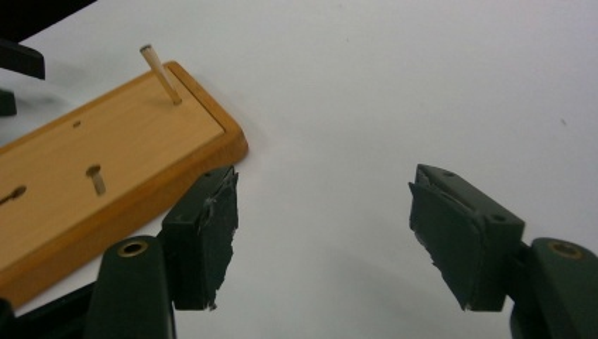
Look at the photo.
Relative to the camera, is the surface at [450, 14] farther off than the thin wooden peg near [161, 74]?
Yes.
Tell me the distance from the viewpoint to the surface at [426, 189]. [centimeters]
Around 9.0 centimeters.
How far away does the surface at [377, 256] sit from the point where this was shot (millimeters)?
It's 146 millimeters away.
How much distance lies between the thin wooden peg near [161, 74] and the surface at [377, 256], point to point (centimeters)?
I'd say 17.8 centimeters.
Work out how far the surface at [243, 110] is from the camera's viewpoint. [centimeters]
Somewhere near 22.7 centimeters.
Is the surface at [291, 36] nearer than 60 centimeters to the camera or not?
Yes.
